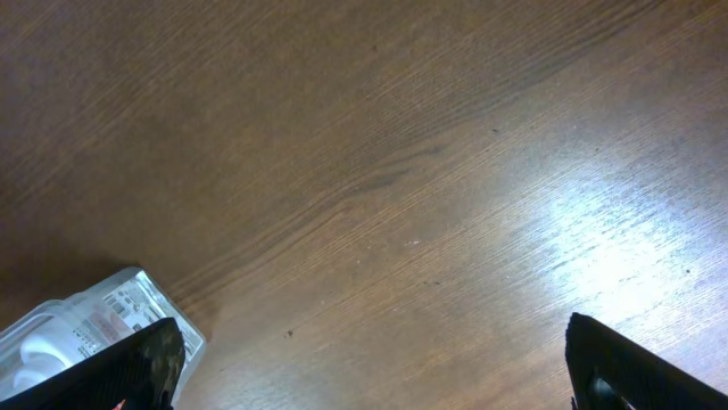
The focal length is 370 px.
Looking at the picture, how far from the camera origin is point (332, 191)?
33.1 cm

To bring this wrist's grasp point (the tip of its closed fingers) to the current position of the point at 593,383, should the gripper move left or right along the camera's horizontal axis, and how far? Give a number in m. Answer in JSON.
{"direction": "right", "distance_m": 0.052}

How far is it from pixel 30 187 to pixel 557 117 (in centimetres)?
47.9

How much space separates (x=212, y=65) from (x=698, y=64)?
0.40 metres

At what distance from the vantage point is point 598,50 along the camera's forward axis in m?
0.29

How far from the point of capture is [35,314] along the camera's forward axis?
0.877 feet

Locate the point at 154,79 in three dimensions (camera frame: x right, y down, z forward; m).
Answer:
(-0.177, -0.106, 0.314)

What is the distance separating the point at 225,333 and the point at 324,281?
0.385 ft

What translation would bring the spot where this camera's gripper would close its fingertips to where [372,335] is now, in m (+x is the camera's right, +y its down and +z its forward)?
(0.012, 0.095, 0.269)

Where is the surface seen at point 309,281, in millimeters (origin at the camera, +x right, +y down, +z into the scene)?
(-48, 75, 353)

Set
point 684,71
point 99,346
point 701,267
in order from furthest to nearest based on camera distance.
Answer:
1. point 701,267
2. point 684,71
3. point 99,346

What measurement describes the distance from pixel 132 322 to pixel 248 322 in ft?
0.34

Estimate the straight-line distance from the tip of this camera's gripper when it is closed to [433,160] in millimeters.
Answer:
246

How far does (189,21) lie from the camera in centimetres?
30.1

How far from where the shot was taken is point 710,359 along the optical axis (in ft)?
1.17

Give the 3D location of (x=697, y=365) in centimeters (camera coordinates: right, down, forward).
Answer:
(33.0, 15.8, 35.8)

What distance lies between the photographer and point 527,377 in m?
0.37

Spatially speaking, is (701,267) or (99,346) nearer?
(99,346)

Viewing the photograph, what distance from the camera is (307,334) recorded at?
0.37 meters

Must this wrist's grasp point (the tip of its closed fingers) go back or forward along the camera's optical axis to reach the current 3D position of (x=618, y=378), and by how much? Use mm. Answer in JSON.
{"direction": "back", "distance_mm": 21}

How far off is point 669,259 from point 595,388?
1.122ft

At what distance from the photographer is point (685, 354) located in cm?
35.6

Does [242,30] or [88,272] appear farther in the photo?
[88,272]

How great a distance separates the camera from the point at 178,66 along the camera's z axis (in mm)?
310

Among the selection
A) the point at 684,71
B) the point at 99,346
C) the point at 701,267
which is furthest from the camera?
the point at 701,267

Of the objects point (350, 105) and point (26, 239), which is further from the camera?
point (26, 239)

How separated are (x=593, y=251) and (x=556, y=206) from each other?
5.7 cm
